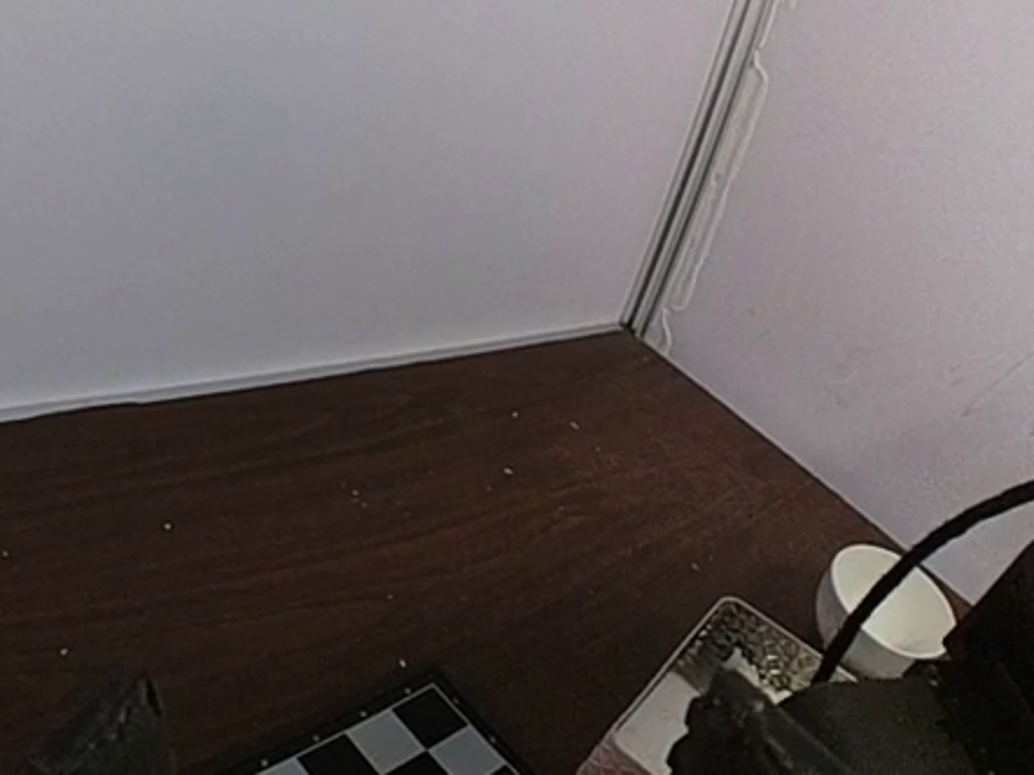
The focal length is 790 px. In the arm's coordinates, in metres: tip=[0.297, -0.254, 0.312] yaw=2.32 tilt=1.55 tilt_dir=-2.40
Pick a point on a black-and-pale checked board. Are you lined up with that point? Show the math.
Black-and-pale checked board: at (404, 773)
Where the gripper would land, going straight down: below the picture
Offset right in the picture ≈ 0.053 m
Offset up in the picture ≈ 0.160 m
Picture right, in the arm's axes = (cos(yaw), sin(yaw)) = (cos(2.32), sin(2.32)) = (-0.681, 0.732)
Picture up, in the arm's axes = (-sin(yaw), cos(yaw)) = (-0.732, -0.681)
Move = offset right * picture right + offset up * picture up = 0.053 * (-0.681, 0.732) + 0.160 * (-0.732, -0.681) = (-0.153, -0.070) m
Target = tip + move = (0.297, -0.254) + (-0.153, -0.070) = (0.144, -0.324) m
Length of the move = sqrt((-0.153)^2 + (-0.070)^2) = 0.168 m
Lined up (within 0.02 m)? 0.168 >= 0.02, so no
